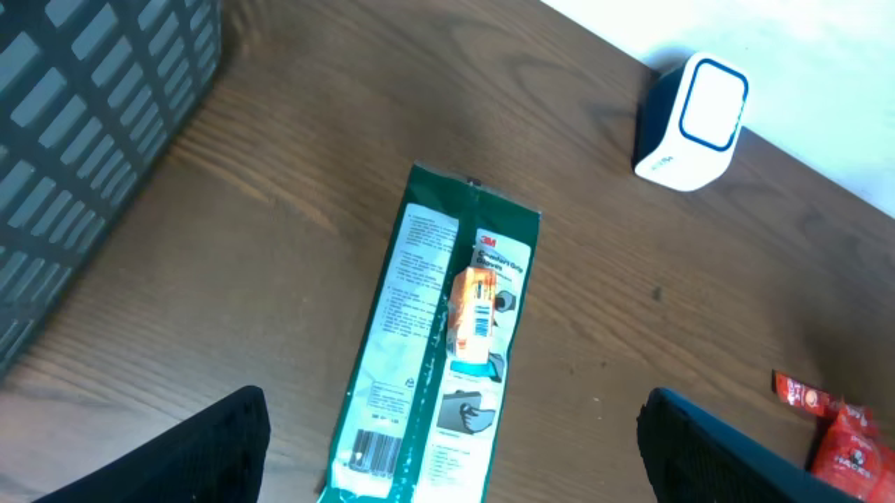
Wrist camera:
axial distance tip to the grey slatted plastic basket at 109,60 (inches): 6.1
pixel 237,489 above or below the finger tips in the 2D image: below
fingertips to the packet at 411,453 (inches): 1.2 to the left; 9.2 down; 7.3 forward
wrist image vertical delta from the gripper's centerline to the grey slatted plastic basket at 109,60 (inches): 2.4 up
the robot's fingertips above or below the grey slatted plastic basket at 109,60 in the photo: below
